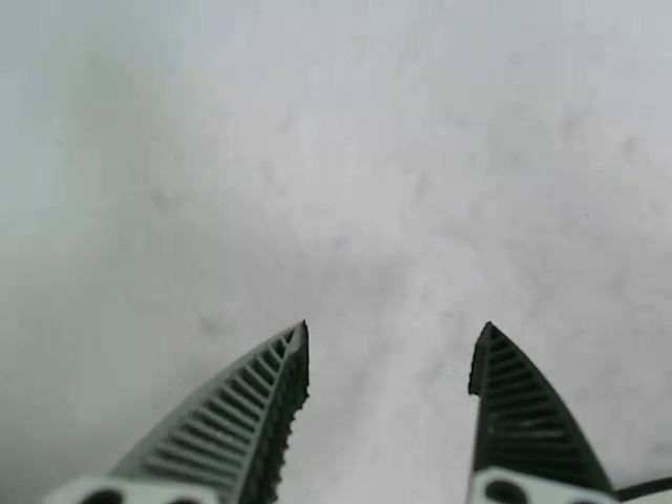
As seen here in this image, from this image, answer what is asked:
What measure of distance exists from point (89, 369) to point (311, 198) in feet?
0.285

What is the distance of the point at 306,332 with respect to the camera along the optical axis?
4.92 inches

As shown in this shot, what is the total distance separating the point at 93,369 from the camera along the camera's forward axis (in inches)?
5.87

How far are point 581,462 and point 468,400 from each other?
0.062 metres

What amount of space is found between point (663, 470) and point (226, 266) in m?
0.143

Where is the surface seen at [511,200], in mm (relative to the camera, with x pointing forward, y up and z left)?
(146, 14, -57)

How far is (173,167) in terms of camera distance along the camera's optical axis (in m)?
0.152

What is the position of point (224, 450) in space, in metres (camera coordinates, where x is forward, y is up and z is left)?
(0.088, -0.038, 0.019)

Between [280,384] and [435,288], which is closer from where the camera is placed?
[280,384]

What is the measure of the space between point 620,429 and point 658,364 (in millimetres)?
22

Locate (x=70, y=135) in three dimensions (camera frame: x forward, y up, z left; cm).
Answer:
(15.5, 3.6, 8.2)

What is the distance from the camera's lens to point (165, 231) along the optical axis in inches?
5.94

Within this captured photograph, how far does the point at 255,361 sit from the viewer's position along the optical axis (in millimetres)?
111

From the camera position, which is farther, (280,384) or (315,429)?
(315,429)

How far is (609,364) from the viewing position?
14.1 cm

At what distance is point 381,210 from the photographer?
148 millimetres

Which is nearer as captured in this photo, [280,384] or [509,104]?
[280,384]

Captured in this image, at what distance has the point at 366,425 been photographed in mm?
143

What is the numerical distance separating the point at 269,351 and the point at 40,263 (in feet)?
0.288

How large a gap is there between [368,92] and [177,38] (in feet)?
0.210

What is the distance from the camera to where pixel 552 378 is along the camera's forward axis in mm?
142
